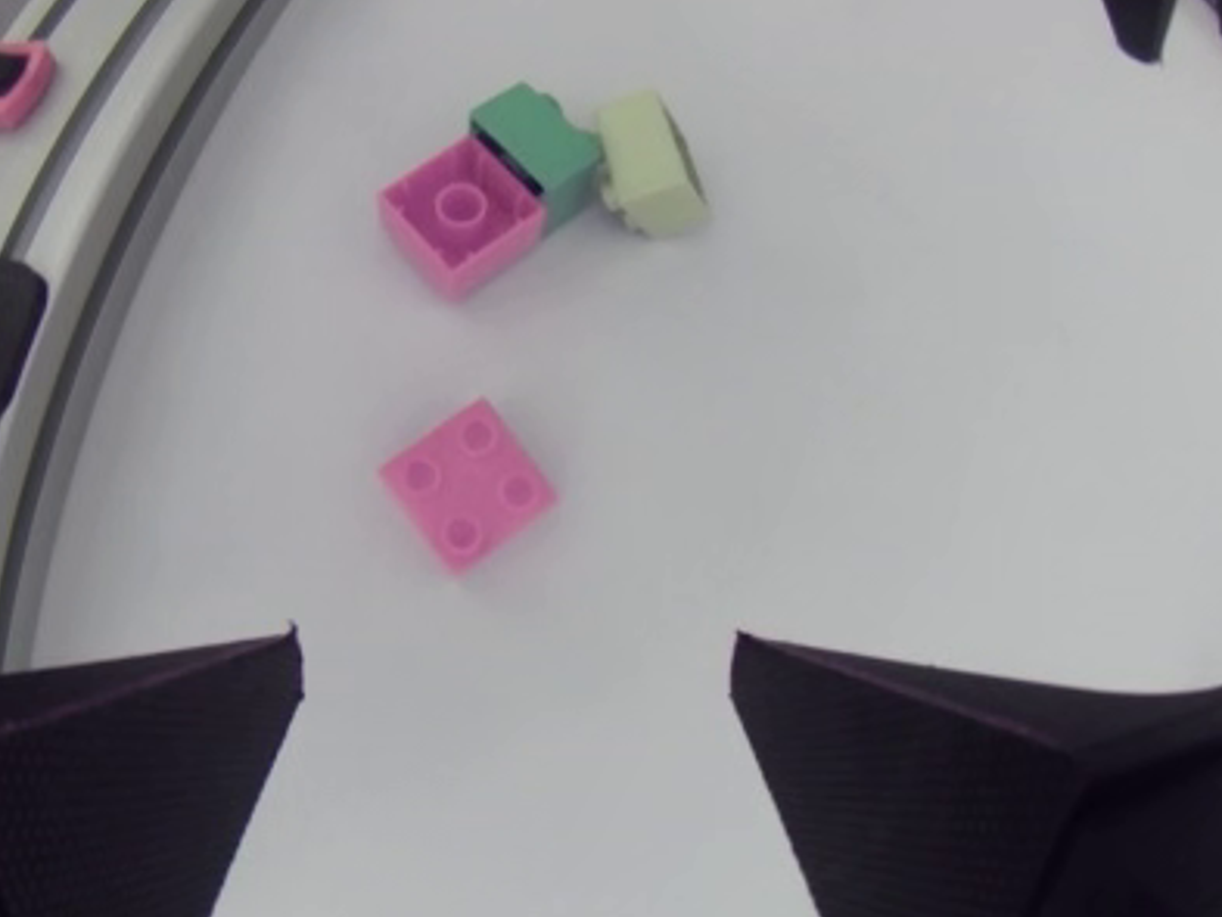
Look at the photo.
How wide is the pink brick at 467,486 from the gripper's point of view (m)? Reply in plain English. I'd put it at 0.029m.
